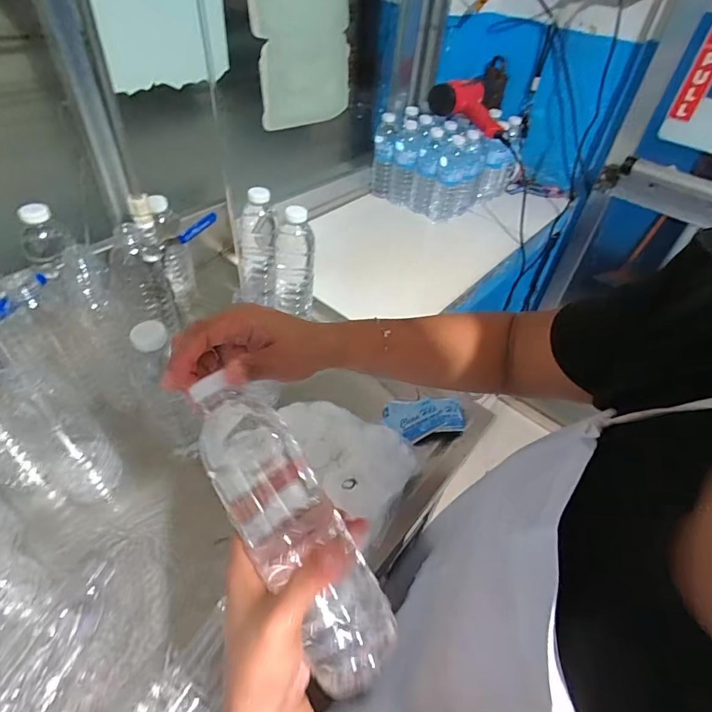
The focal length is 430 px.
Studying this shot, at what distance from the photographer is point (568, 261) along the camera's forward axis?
1343 millimetres

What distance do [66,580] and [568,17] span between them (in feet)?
4.685

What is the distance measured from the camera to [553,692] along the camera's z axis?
19.5 centimetres

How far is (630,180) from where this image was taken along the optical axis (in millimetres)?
1014

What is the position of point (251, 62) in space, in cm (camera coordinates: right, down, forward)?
(-23.7, -66.9, 94.5)

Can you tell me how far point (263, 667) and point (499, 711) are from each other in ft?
0.400

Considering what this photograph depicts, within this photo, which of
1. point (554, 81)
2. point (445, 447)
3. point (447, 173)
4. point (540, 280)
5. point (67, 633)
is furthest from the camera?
point (540, 280)

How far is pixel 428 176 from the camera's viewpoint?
1.018 m

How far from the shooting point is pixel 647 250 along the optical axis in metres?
2.161

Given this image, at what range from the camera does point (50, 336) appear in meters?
0.523

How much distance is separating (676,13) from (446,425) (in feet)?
3.290

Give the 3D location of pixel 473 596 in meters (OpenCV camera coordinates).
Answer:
(0.075, 0.151, 0.283)

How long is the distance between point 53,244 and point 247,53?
0.655 m

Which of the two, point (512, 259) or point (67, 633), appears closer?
point (67, 633)

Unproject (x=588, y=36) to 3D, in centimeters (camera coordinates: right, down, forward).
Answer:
(56.8, -78.3, 99.2)

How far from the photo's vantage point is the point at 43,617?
0.438 metres

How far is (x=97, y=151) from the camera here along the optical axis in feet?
2.089

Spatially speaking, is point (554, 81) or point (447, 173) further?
point (554, 81)

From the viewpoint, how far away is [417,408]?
24.36 inches

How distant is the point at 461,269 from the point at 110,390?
884 mm

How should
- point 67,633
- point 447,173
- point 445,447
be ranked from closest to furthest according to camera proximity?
point 67,633
point 445,447
point 447,173

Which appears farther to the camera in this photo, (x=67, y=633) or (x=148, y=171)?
(x=148, y=171)

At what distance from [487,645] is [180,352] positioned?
0.250 m
